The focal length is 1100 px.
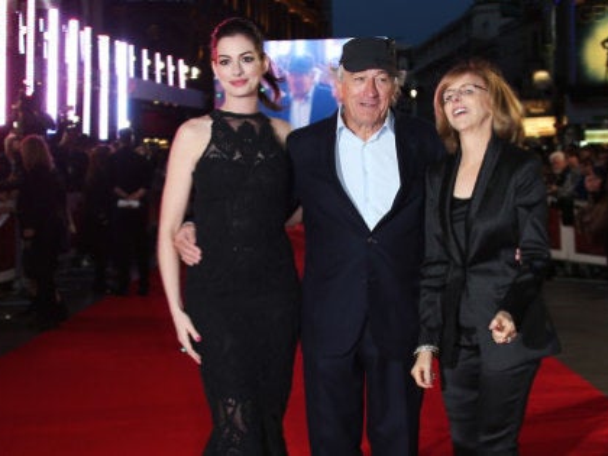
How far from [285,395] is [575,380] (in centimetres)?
463

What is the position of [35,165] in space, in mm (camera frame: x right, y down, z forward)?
(-2725, -633, 11378)

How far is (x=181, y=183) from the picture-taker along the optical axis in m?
3.91

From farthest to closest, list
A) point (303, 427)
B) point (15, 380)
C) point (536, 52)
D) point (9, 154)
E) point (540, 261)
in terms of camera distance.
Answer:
point (536, 52) > point (9, 154) > point (15, 380) > point (303, 427) > point (540, 261)

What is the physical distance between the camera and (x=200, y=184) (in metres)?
3.88

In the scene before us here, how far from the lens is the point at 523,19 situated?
250 feet

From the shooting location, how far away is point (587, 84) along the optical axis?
46.1 meters

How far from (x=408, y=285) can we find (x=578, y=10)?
1727 inches

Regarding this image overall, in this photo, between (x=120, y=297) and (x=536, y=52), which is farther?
(x=536, y=52)

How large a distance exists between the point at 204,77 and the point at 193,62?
194 inches

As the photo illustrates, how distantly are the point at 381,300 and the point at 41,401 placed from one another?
434 cm

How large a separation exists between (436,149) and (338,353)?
861mm

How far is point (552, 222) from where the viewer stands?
54.7ft

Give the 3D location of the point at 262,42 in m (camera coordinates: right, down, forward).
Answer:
(-0.15, -0.69, 4.11)

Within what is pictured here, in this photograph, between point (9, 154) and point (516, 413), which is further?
point (9, 154)

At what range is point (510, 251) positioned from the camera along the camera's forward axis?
3.80m

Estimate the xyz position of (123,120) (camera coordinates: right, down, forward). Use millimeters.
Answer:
(-5591, -3330, 34642)

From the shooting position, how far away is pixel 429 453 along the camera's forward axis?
19.4ft

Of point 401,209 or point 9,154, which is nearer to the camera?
point 401,209

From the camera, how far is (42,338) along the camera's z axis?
10994 millimetres

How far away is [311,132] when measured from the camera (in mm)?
4059

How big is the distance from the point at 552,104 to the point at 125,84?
26326 mm

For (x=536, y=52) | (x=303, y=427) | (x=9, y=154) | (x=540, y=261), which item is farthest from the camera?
(x=536, y=52)
